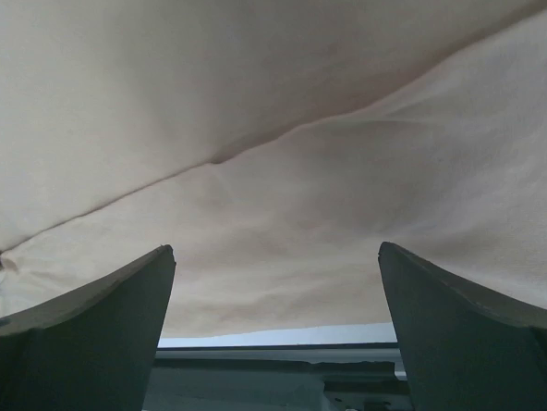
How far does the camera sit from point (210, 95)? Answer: I'd estimate 13.8 centimeters.
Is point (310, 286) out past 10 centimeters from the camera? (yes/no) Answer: Yes.
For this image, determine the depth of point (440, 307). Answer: It's 9.4 centimeters away.
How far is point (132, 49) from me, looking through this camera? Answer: Point (132, 49) sits about 13.5 centimeters away.
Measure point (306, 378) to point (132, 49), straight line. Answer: Close to 27.5 centimeters.
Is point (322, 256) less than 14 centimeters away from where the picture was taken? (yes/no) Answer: No.
